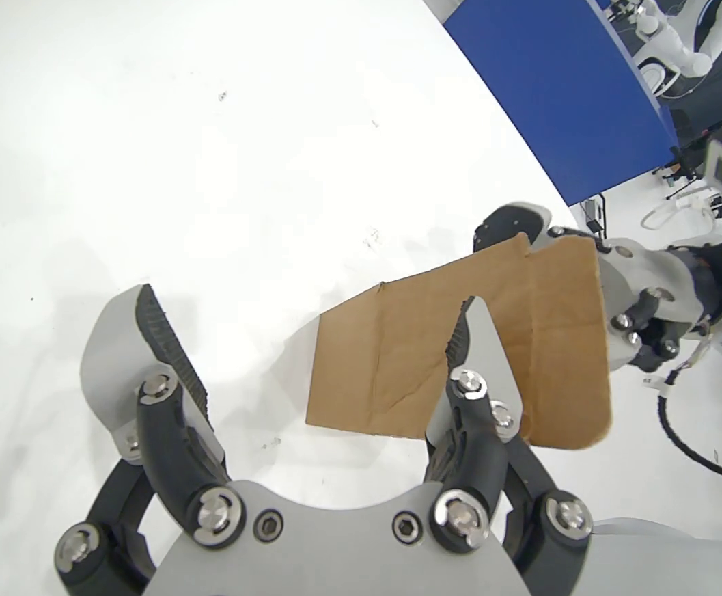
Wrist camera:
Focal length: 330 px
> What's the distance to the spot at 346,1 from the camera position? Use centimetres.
Approximately 37.5 centimeters.
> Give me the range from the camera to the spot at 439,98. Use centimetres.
It's roughly 43.6 centimeters from the lens.
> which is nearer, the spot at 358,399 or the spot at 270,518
Going with the spot at 270,518.
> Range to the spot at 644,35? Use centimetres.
Close to 150.7 centimeters.
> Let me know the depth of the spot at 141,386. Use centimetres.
About 7.1 centimeters.
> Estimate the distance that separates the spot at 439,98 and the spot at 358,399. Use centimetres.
About 42.2 centimeters, straight-line.
